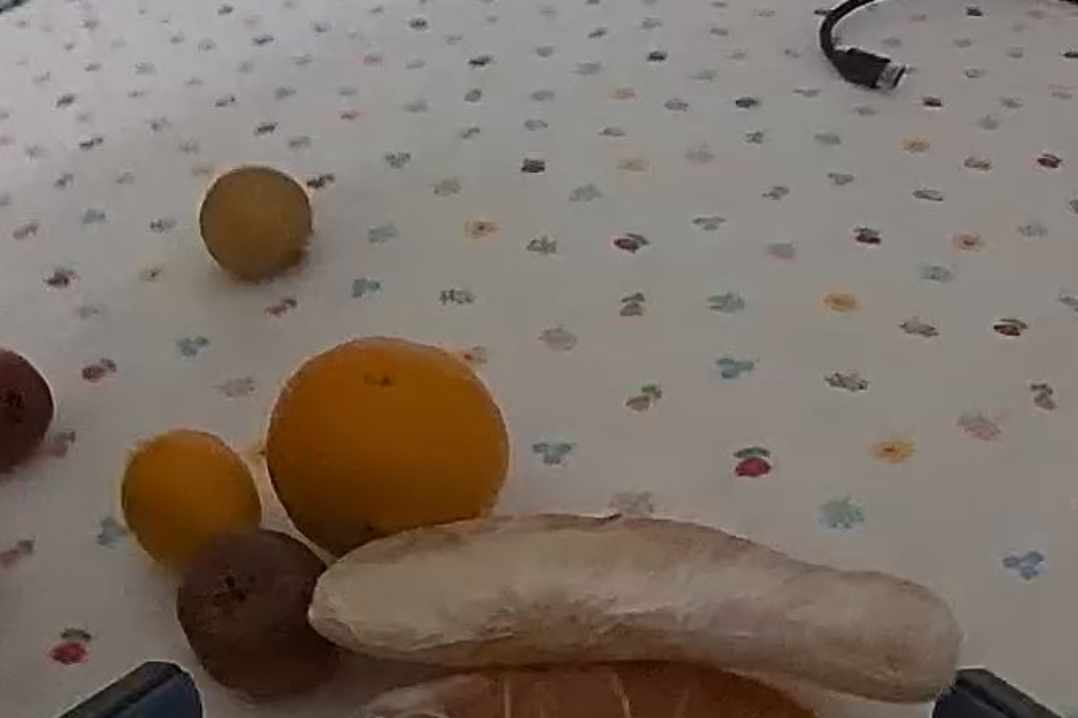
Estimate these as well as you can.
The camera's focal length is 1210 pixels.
### I'd like to know the width of the yellow-green fruit at pixel [255, 221]. [centimetres]
2.6 cm

### what is distance of the yellow-green fruit at pixel [255, 221] to the camera
[centimetres]
26.6 cm

### Estimate, in the real 3D scene, the distance from the orange at pixel [389, 439] to the yellow-green fruit at pixel [255, 221]. [centimetres]
10.4 cm

### camera to the orange at pixel [389, 439] distance pls
[centimetres]
18.3 cm

